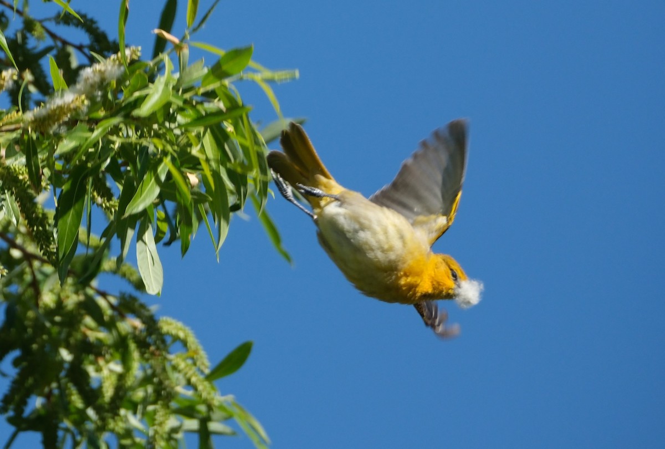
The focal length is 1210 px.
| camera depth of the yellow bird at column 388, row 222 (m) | 0.793 |
